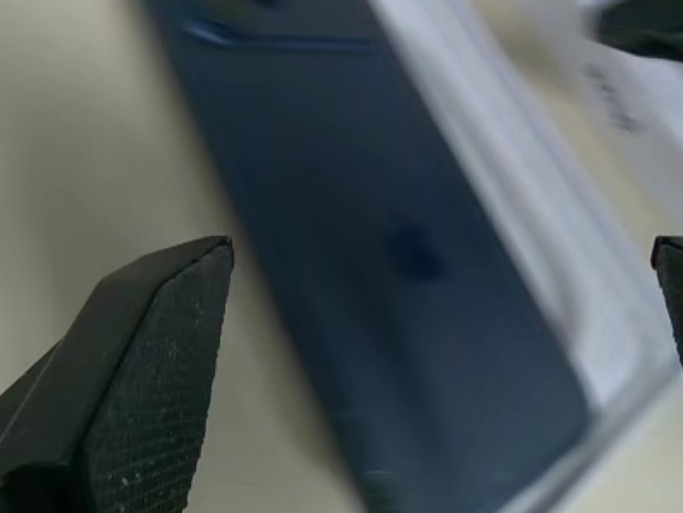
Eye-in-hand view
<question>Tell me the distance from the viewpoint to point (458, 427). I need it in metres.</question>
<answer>Depth: 0.15 m.</answer>
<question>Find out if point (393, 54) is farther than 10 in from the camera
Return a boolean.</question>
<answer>false</answer>
